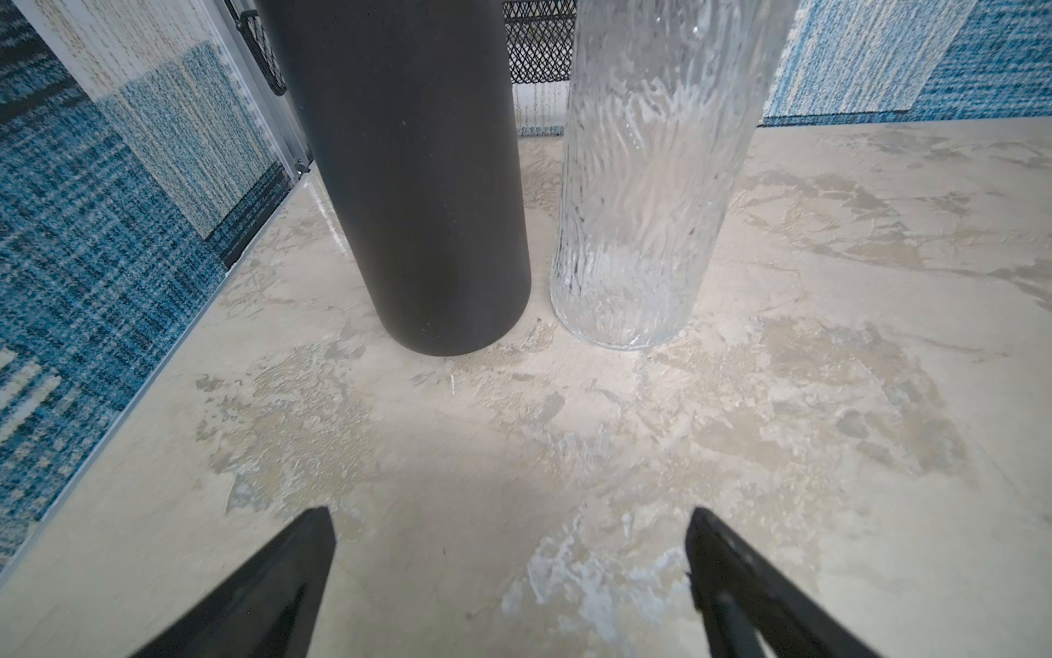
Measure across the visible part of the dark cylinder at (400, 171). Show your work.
Physical size ≈ 8.2 cm
Edge pixels: (323, 180), (517, 159)
Size in the image = √((517 − 323)² + (180 − 159)²) = 195 px
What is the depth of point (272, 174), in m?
0.411
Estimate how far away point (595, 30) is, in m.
0.124
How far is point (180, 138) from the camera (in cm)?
30.9
